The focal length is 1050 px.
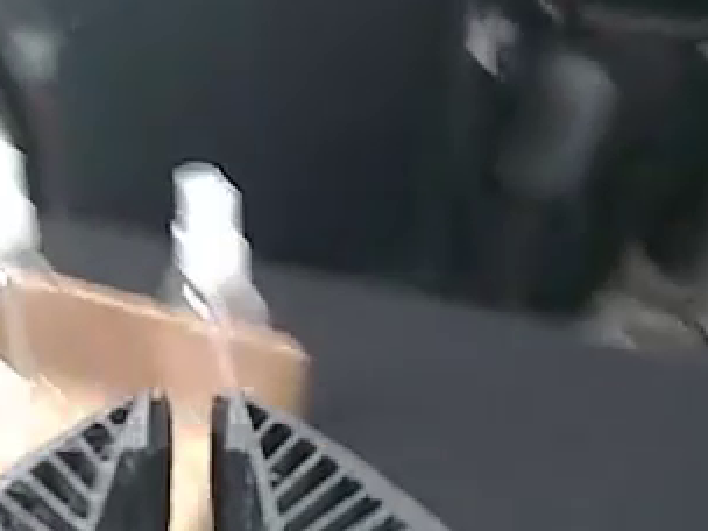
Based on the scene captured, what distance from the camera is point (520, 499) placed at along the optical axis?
1.377ft

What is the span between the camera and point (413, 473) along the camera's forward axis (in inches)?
16.84

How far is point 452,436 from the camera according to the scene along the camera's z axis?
44.4 cm

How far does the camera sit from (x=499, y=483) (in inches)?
16.75

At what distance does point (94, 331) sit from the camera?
44.4 cm

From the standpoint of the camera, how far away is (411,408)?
0.455 m

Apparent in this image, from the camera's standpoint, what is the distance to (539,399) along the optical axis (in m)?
0.462

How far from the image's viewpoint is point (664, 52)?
4.210 ft

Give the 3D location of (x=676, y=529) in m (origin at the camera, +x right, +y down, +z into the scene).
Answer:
(0.118, 0.098, 0.413)

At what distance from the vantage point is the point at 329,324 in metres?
0.494

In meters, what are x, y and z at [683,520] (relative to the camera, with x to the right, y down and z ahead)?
(0.122, 0.095, 0.416)
